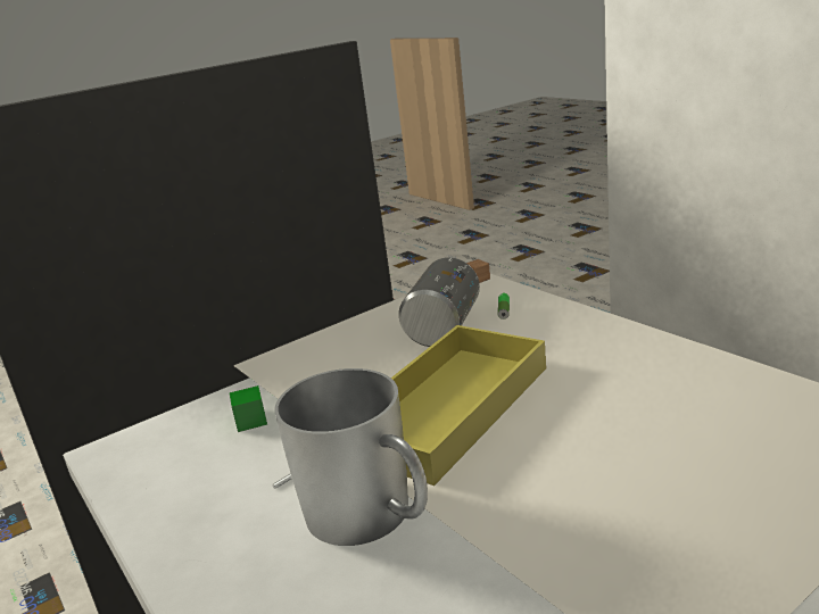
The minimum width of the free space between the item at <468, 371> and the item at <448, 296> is 4 millimeters.
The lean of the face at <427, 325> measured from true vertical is 0°.
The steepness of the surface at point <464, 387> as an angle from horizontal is 0°.
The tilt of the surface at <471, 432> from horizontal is 90°.
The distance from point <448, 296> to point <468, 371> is 95 millimeters.
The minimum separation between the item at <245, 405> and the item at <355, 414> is 137 millimeters.
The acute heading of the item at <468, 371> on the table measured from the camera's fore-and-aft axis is 38°.
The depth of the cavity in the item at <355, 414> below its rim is 107 millimeters.
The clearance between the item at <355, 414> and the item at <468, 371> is 10 millimeters.
